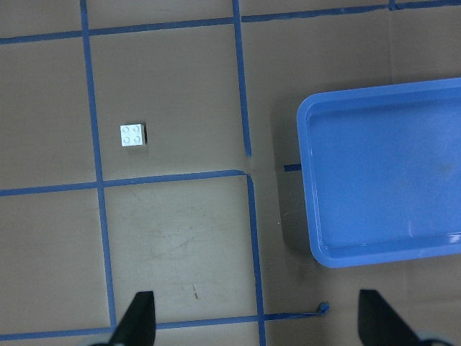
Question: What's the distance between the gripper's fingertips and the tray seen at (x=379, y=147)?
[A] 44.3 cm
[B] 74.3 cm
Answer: [A]

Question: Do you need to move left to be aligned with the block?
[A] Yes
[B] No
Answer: [A]

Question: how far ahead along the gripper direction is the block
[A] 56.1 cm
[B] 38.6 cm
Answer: [B]

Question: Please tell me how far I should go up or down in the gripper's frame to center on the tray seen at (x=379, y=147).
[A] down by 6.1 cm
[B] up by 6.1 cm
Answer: [B]

